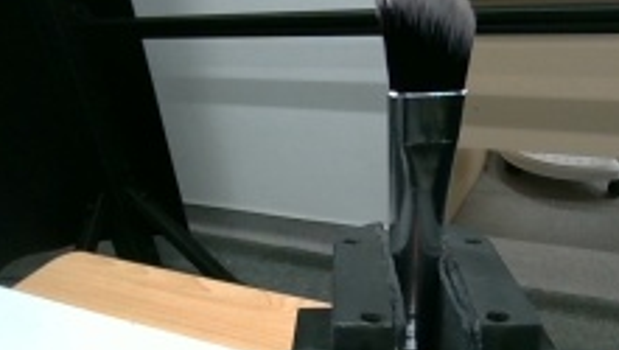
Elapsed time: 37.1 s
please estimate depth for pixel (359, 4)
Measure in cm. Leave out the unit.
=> 140
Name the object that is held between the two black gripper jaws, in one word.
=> Brush
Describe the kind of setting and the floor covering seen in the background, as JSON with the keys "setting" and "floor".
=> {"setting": "indoor room", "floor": "grey, carpet-like"}
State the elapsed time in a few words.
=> 37.1 seconds
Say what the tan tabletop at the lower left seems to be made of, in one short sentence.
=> It seems to be made of wood or a wood-look laminate.
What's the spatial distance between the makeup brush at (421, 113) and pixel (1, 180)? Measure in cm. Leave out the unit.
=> 159
